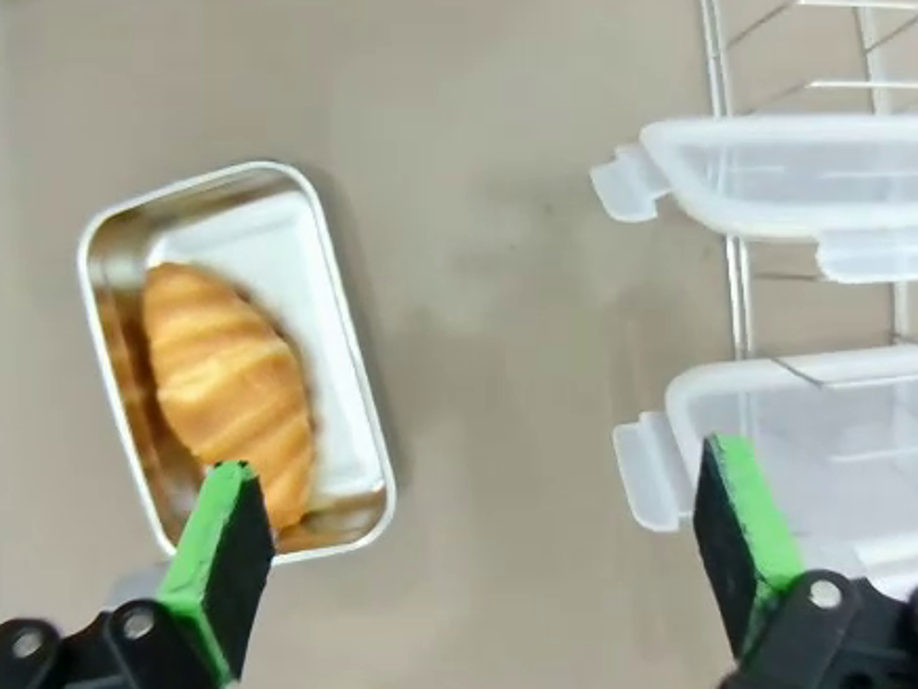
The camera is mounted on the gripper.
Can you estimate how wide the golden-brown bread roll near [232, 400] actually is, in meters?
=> About 0.070 meters
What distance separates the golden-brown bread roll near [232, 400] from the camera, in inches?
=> About 13.6 inches
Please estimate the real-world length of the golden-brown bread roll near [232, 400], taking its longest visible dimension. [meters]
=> About 0.133 meters
